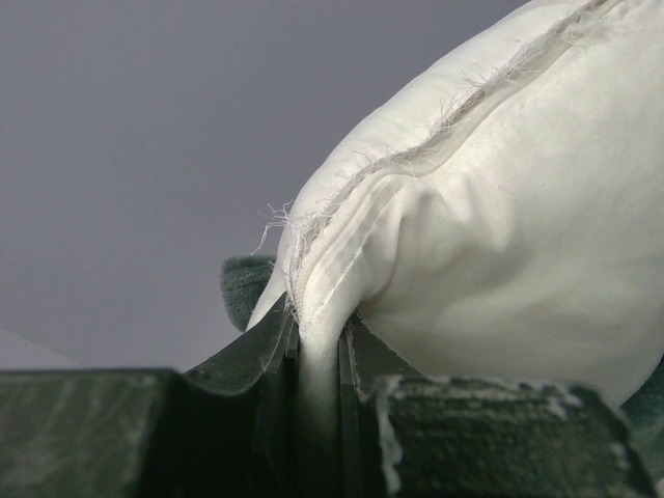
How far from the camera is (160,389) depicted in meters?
0.036

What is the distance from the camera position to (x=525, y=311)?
171mm

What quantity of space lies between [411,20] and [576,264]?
52.7 centimetres

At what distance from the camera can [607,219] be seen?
16.8 centimetres

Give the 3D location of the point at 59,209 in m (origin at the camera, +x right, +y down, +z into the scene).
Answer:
(-0.359, -0.058, 0.538)

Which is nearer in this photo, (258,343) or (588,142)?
(258,343)

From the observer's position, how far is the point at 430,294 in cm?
16.6

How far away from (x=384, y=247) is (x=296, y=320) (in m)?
0.044

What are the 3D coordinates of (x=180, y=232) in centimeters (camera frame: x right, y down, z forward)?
(-23.3, -3.1, 62.8)

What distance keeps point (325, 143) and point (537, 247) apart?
506mm

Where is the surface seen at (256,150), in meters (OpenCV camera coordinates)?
(-0.110, -0.150, 0.600)

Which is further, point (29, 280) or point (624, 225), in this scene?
point (29, 280)

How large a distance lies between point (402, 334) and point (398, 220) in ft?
0.166

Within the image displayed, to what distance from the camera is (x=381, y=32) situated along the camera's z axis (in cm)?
56.9

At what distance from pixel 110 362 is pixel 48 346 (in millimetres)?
103

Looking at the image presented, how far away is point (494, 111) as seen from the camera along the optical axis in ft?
0.527

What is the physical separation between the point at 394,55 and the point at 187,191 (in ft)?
1.189

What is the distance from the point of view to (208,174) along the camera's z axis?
59.2cm

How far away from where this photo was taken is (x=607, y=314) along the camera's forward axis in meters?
0.173

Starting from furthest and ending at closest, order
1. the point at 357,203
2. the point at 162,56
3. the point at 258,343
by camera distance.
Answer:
the point at 162,56 → the point at 357,203 → the point at 258,343

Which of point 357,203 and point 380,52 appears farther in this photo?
point 380,52

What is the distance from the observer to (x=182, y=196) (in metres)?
0.595

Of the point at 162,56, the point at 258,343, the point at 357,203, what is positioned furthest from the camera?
the point at 162,56
